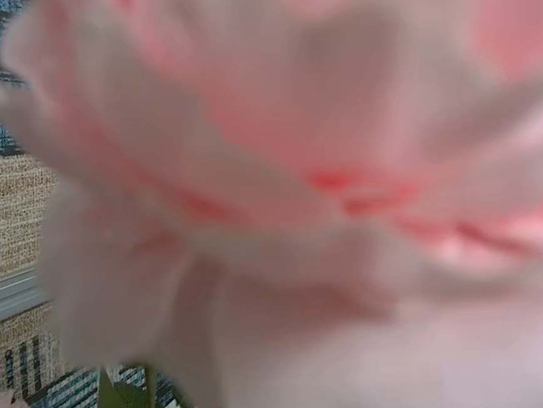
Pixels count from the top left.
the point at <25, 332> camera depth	19.3 inches
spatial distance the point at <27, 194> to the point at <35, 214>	1.0 inches
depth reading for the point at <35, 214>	18.7 inches
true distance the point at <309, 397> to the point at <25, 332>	20.6 inches
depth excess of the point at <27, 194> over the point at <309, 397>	15.9 inches
